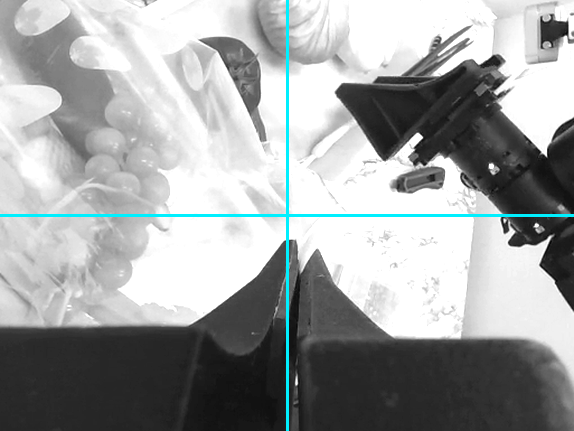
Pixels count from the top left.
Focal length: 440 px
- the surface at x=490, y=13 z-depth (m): 0.900
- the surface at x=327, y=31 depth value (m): 0.431
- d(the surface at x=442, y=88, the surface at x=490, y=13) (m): 0.755
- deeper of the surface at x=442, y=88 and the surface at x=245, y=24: surface at x=245, y=24
